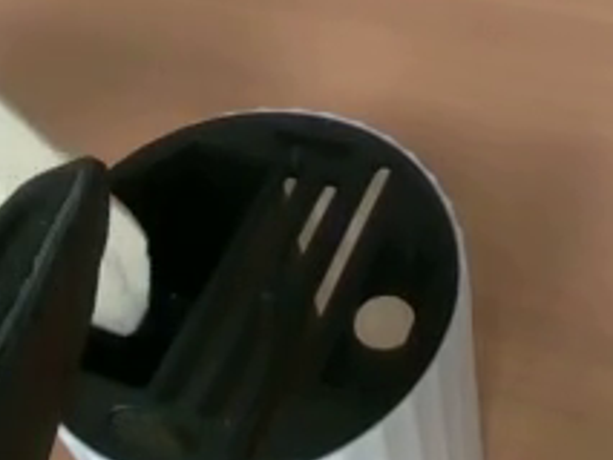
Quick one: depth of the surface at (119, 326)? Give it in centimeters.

31.0 cm

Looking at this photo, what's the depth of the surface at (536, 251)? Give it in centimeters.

54.4 cm

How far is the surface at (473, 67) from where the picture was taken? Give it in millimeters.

642 mm

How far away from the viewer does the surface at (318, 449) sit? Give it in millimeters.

281 mm

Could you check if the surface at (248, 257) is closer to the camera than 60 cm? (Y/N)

Y

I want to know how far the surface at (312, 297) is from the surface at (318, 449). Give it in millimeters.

53 mm

